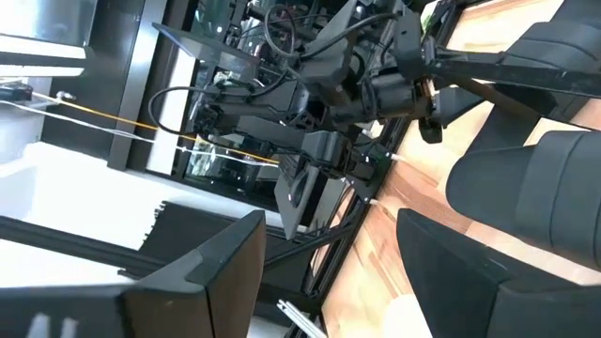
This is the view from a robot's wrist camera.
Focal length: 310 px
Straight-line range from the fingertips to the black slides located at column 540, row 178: 19 centimetres.
